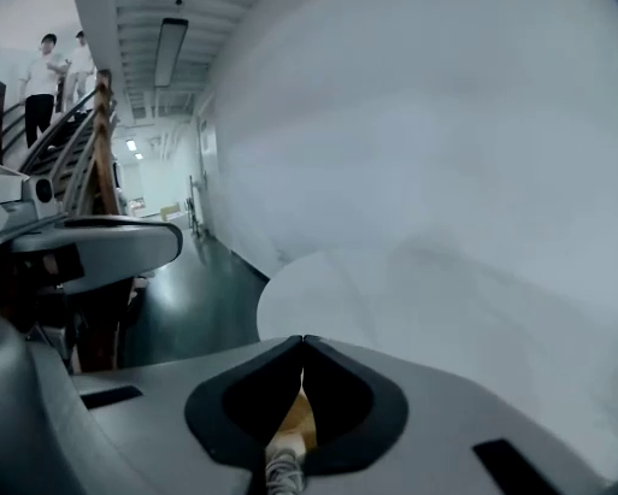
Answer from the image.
At what distance from the camera does point <266, 200> appear (m)? Answer in a sentence.
From where the picture was taken, point <266, 200> is about 1.36 meters away.
From the camera, how far is point <188, 311> (m)? Answer in a sentence.
Point <188, 311> has a depth from the camera of 1.28 meters.
How far does point <366, 207> lie from the point of view of this shot (m)? Answer in a sentence.
The camera sees point <366, 207> at a depth of 0.81 meters.
Estimate how far from the lens point <255, 134> is. Measure in m. Answer in a sentence.
The depth at point <255, 134> is 1.23 meters.
Find the depth of point <182, 101>. Measure in m. Answer in a sentence.
Looking through the camera, point <182, 101> is about 2.09 meters away.
Could you check if point <259, 178> is closer to the camera than 3 meters? True or false?
True
Point <169, 319> — depth (m)? Answer in a sentence.
The distance between the lens and point <169, 319> is 1.15 meters.
What is the distance between point <266, 200> and point <259, 178>, measured point to point (m)? Answer in a sentence.
From point <266, 200> to point <259, 178> it is 0.19 meters.
